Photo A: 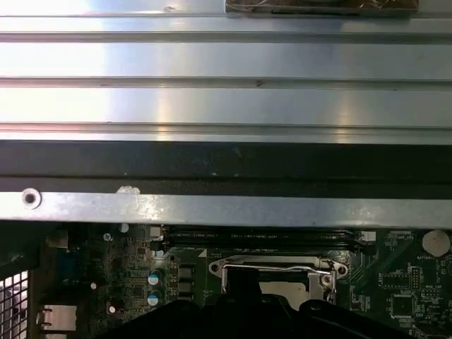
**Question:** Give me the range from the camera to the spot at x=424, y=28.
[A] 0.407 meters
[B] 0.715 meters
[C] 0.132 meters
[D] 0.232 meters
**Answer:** [D] 0.232 meters

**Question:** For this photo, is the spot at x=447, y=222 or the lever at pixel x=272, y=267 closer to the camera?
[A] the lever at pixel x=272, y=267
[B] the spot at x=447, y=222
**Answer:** [B] the spot at x=447, y=222

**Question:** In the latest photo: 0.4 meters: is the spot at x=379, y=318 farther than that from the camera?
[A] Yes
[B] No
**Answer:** [B] No

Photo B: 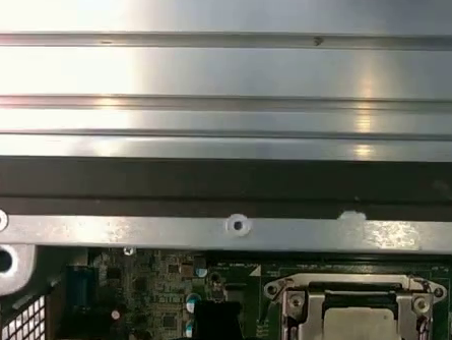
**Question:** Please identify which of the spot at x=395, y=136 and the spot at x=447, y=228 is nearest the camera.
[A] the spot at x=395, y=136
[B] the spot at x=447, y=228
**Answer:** [B] the spot at x=447, y=228

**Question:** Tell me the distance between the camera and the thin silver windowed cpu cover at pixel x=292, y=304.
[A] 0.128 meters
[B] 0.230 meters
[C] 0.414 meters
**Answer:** [B] 0.230 meters

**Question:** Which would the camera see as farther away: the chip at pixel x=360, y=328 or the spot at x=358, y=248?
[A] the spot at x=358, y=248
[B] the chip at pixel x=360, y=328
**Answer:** [B] the chip at pixel x=360, y=328

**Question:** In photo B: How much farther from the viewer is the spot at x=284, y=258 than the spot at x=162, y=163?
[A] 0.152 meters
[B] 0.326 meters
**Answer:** [A] 0.152 meters

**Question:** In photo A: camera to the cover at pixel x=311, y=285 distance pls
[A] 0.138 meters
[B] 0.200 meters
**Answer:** [B] 0.200 meters

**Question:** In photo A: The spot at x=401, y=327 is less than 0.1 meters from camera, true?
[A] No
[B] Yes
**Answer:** [A] No

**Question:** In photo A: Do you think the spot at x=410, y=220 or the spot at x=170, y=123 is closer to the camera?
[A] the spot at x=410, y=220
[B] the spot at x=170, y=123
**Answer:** [A] the spot at x=410, y=220

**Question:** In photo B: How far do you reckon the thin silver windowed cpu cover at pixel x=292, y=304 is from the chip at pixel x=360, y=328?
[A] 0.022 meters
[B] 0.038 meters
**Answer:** [B] 0.038 meters

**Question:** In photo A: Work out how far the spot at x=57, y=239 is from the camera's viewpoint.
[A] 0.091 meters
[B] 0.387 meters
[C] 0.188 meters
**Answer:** [C] 0.188 meters

